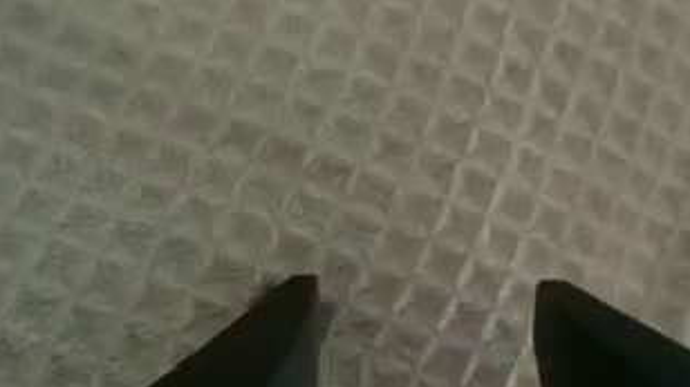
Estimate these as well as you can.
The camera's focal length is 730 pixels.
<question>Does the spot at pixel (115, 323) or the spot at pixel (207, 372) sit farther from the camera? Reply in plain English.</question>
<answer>The spot at pixel (115, 323), it's more distant.</answer>
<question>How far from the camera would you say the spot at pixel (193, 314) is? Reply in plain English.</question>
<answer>About 11 centimeters from the camera.</answer>
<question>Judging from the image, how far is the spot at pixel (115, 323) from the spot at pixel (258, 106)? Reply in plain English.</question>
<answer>4 centimeters</answer>
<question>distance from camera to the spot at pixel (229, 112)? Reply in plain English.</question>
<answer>Roughly 11 centimeters from the viewpoint.</answer>
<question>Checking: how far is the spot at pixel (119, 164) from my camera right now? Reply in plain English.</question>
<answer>It's 11 centimeters away.</answer>
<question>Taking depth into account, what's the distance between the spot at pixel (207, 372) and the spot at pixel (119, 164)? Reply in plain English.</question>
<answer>I'd say 5 centimeters.</answer>
